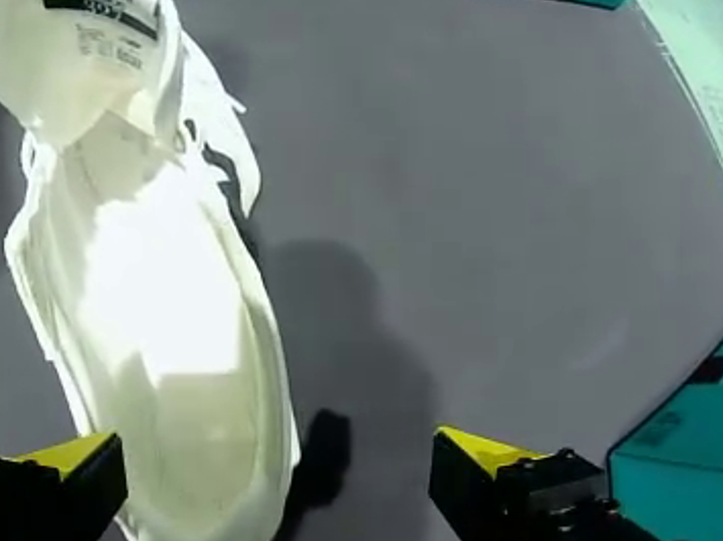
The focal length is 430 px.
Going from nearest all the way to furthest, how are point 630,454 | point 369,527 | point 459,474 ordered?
point 459,474, point 369,527, point 630,454

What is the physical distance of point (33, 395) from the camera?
0.594ft

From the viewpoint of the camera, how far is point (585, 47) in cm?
35.6

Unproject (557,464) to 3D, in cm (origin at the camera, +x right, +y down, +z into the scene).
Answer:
(4.4, 4.1, 8.0)

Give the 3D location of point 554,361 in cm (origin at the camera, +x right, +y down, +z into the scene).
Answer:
(13.3, 5.9, 26.9)

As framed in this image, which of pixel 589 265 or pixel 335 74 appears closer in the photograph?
pixel 335 74

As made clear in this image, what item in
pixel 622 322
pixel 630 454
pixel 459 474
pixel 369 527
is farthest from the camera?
pixel 622 322

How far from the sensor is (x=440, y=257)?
0.260 meters

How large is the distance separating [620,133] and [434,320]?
0.888 feet

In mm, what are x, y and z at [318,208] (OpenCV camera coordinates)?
(-24, -36, 246)

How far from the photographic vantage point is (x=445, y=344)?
0.818 feet

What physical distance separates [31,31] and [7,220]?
6.87 inches

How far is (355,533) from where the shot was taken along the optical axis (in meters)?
0.214

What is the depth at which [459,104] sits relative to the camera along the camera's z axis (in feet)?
0.950

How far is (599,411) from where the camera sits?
0.273m

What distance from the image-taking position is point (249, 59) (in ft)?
0.838

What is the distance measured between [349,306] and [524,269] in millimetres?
123

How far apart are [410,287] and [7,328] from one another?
238 mm

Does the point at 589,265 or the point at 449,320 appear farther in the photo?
the point at 589,265

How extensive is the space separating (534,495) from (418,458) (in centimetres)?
17.5

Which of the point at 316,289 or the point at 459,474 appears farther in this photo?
the point at 316,289

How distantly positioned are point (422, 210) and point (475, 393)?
115 mm

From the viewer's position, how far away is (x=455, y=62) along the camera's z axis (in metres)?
0.299
